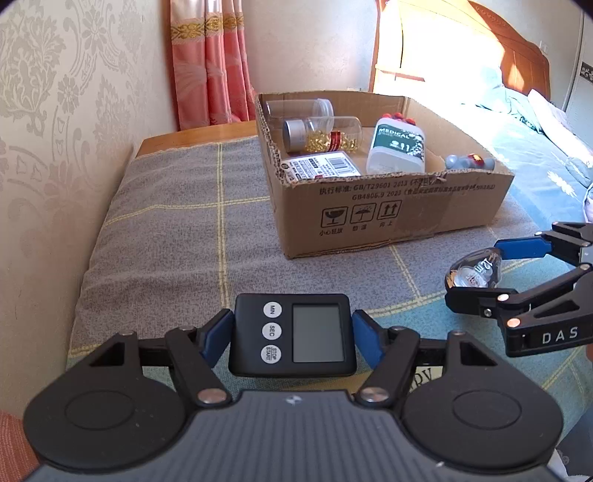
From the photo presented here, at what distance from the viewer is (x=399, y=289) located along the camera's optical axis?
217 mm

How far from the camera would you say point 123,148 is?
357 mm

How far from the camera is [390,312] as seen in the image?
7.96 inches

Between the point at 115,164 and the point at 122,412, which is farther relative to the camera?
the point at 115,164

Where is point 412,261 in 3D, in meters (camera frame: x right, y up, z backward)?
(0.109, -0.012, -0.237)

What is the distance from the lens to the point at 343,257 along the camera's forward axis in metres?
0.237

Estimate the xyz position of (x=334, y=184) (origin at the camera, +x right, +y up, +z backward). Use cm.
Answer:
(2.8, 4.4, -18.2)

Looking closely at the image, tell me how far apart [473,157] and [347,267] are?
0.167 metres

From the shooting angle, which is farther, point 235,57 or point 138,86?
point 235,57

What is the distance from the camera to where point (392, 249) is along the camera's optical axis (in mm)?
246

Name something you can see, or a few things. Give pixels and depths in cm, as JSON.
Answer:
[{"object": "grey blanket", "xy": [166, 230], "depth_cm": 24.6}, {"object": "black timer", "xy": [292, 335], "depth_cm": 13.9}]

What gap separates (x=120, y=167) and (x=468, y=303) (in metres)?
0.451

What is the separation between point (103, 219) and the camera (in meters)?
0.284

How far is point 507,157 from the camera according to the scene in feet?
2.220

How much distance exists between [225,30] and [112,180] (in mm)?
759

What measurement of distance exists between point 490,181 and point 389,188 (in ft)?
0.402

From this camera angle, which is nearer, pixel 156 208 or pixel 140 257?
pixel 140 257

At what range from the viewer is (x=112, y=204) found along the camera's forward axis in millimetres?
285
